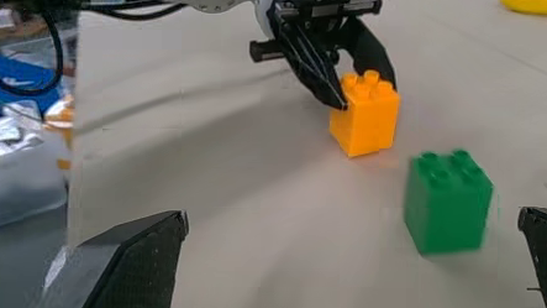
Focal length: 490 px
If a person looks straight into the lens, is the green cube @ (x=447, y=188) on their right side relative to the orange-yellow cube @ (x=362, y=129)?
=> no
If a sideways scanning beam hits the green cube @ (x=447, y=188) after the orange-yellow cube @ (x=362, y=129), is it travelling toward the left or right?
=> right
